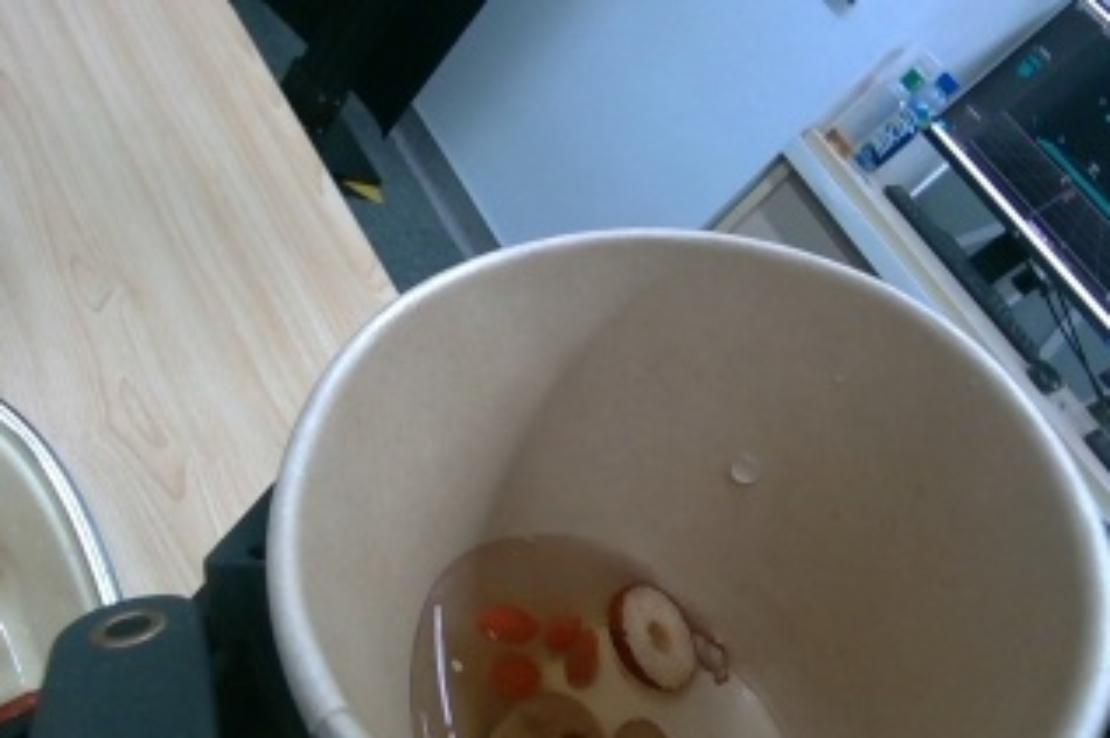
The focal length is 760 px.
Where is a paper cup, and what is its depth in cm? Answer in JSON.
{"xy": [817, 400], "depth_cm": 10.2}
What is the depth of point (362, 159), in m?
1.702
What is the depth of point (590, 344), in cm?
10.9
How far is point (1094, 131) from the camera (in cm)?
145.1
